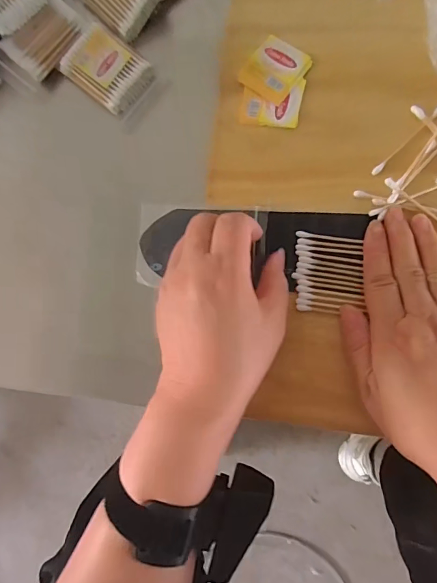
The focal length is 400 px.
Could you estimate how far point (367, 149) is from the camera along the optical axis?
0.990 feet

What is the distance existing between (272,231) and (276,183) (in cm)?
3.8

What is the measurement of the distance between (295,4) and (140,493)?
1.211ft

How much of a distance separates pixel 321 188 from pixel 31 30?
31.5cm

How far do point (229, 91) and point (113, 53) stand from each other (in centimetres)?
13.2

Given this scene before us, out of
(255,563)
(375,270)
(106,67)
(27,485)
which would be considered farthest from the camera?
(27,485)

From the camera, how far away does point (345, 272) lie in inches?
11.45

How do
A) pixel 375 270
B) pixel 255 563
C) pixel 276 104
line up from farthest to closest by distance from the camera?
pixel 255 563, pixel 276 104, pixel 375 270

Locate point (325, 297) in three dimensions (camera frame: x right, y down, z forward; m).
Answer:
(0.078, 0.004, 0.292)

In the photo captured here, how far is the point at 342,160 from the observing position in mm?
304

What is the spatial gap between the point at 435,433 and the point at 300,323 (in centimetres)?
10.8

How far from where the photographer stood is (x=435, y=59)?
0.924 ft

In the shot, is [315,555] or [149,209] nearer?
[149,209]

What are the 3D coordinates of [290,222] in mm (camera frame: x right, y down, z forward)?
(55, -52, 303)

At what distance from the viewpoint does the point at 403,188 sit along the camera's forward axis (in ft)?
0.956

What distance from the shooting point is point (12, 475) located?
2.720ft

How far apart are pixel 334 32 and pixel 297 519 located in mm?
783

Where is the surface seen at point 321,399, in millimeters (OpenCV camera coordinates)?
(76, 80, 297)

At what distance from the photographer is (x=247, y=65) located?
314 mm

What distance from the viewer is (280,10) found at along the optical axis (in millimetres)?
316

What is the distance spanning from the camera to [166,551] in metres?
0.231

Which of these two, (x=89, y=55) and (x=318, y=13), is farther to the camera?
(x=89, y=55)

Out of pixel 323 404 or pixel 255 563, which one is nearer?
pixel 323 404
